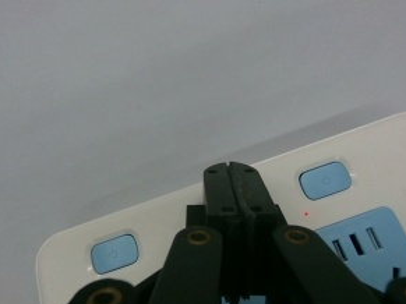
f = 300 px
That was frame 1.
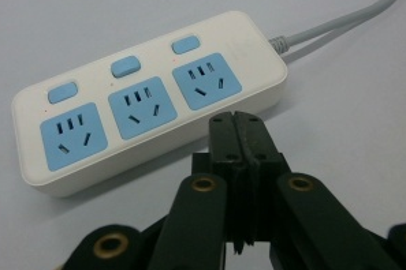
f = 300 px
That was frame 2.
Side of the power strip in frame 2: left.
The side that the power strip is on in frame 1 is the right.
